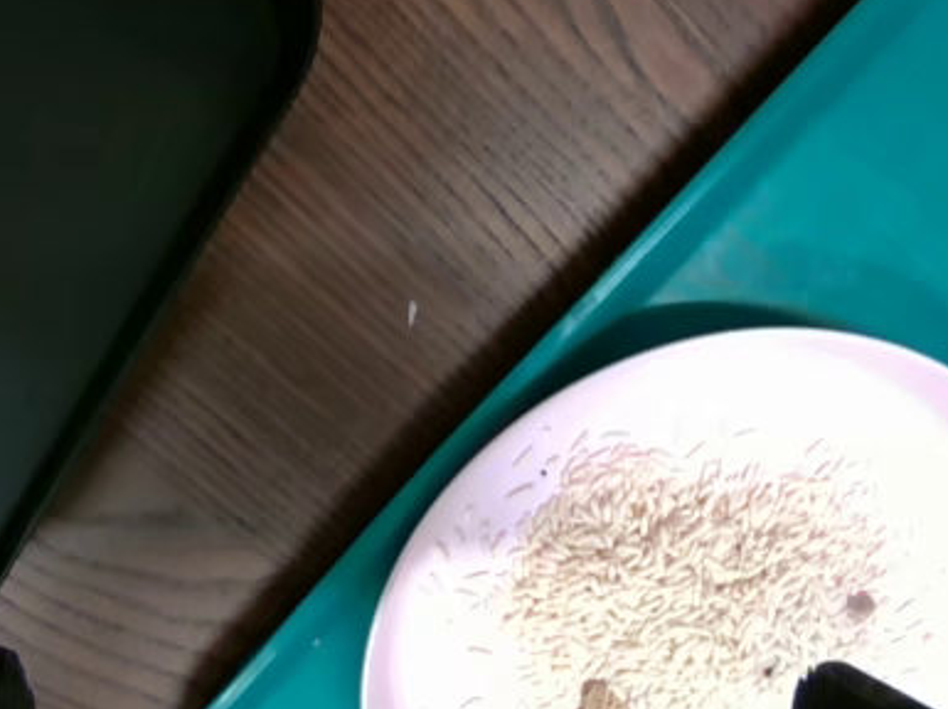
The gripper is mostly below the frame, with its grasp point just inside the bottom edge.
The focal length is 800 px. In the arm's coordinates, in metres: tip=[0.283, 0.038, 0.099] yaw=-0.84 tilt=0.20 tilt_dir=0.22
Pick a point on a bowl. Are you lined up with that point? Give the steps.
Bowl: at (816, 385)
Where the gripper would land: (370, 425)
Gap right in the image ≈ 0.108 m
Gap up in the image ≈ 0.012 m
Image right, in the arm's axes = (cos(yaw), sin(yaw)) = (cos(-0.84), sin(-0.84)) = (0.667, -0.745)
Image up, in the arm's axes = (-sin(yaw), cos(yaw)) = (0.745, 0.667)
Move = gap right · image right + gap up · image up = 0.108 · (0.667, -0.745) + 0.012 · (0.745, 0.667) = (0.081, -0.072) m
Target = tip + move = (0.283, 0.038) + (0.081, -0.072) = (0.364, -0.034) m
Distance to move = √(0.081² + (-0.072)²) = 0.108 m
Lined up (within 0.02 m)? 0.108 ≥ 0.02, so no
